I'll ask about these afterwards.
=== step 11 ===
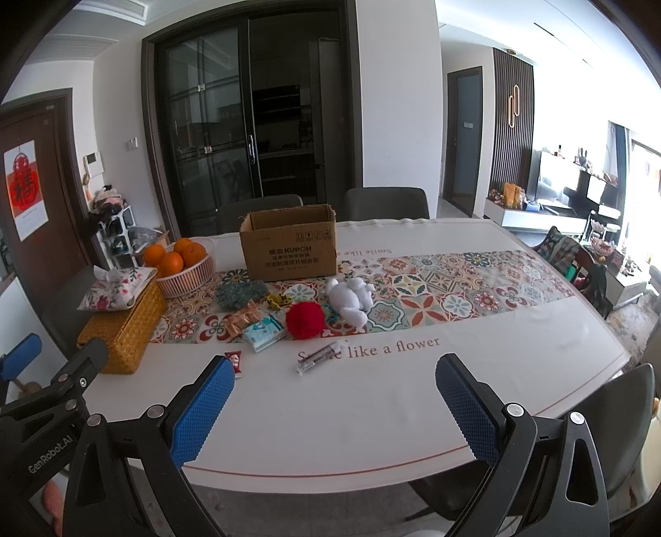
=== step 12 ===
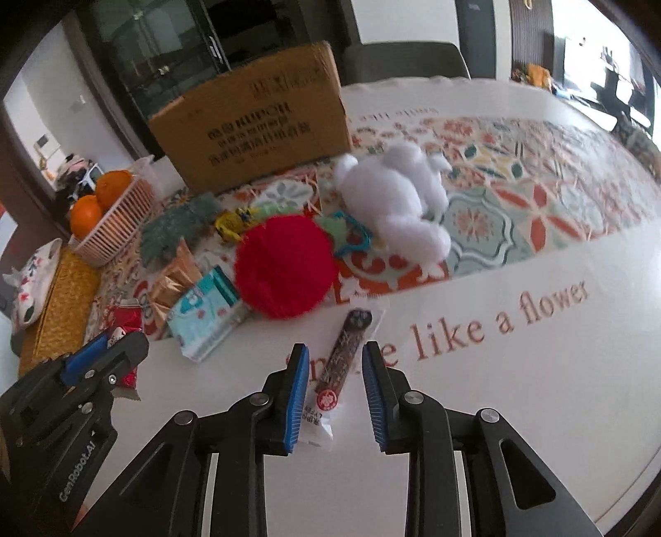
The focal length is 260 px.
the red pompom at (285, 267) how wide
Approximately 7.2 cm.

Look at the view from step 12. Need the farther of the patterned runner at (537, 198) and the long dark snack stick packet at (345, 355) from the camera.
The patterned runner is the more distant one.

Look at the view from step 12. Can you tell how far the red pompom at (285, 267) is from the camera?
Depth: 16.5 cm.

